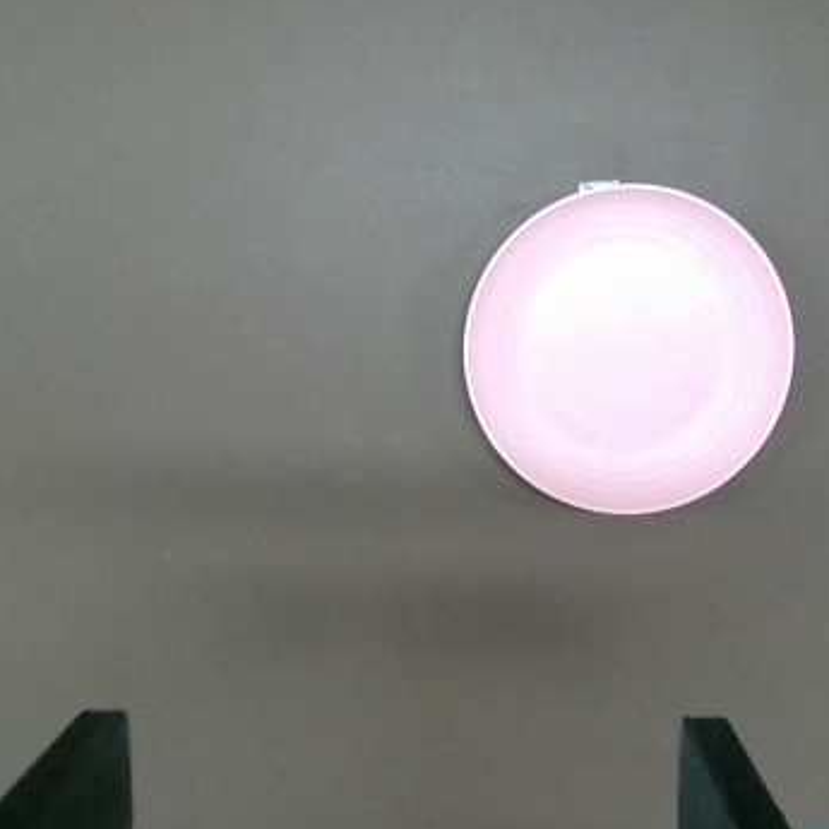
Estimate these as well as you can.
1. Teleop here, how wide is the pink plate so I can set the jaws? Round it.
around 20 cm
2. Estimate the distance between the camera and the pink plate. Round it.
around 57 cm
